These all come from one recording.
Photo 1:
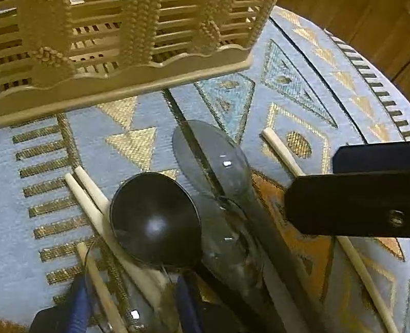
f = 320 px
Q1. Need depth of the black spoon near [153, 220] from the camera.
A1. 12.4 cm

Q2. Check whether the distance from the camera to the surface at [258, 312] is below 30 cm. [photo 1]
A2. yes

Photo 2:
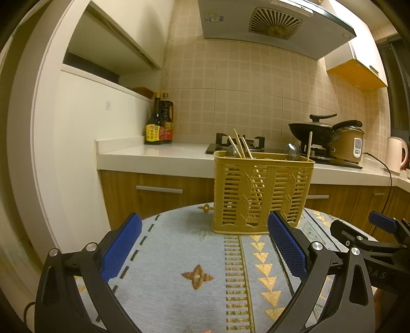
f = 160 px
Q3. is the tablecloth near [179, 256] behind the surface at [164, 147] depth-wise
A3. no

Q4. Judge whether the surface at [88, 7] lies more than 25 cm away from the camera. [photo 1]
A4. no

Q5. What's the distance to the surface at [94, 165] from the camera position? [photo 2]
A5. 40.7 cm

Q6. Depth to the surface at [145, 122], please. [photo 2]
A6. 77.2 cm

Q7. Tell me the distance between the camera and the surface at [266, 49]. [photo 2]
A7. 77.9 cm

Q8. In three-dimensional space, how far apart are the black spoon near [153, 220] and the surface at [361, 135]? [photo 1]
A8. 17.0 cm

